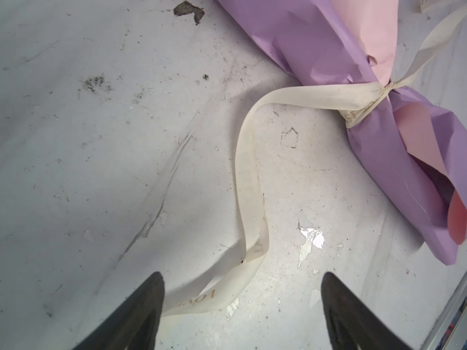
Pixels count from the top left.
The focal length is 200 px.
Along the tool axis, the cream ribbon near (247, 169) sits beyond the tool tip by 4.7 inches.
